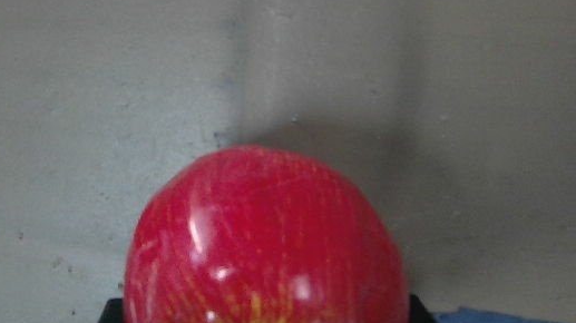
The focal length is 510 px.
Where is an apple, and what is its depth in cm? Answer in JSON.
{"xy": [264, 292], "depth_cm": 11.1}
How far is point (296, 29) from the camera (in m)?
0.168
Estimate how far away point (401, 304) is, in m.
0.124
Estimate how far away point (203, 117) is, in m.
0.181
